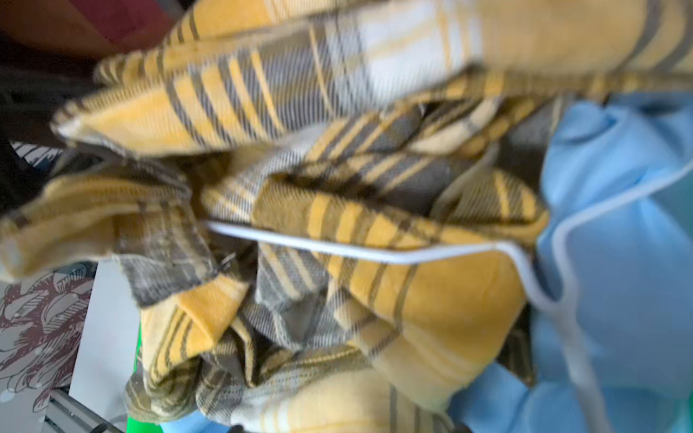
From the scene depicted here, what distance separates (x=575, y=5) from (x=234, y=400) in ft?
0.607

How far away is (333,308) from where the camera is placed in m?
0.127

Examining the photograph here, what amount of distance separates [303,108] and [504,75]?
0.175ft

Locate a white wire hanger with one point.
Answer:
(358,250)

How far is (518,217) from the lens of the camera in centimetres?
11.0

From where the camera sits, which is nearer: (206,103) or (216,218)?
(206,103)

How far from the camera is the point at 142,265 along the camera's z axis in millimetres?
135

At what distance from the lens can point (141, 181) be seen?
0.128 meters

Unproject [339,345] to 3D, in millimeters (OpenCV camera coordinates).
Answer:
(-3, 49, 147)

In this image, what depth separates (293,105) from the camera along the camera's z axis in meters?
0.104

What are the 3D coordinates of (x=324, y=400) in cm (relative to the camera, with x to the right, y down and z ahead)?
(-0.9, 7.0, 14.4)

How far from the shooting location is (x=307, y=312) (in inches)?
5.75

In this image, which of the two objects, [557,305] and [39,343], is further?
[39,343]

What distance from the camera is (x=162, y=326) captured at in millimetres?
146

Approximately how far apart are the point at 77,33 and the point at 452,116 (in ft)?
0.640

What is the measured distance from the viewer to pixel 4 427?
1.865 feet

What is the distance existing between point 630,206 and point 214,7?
6.31 inches

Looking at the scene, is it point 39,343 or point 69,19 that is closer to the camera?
point 69,19
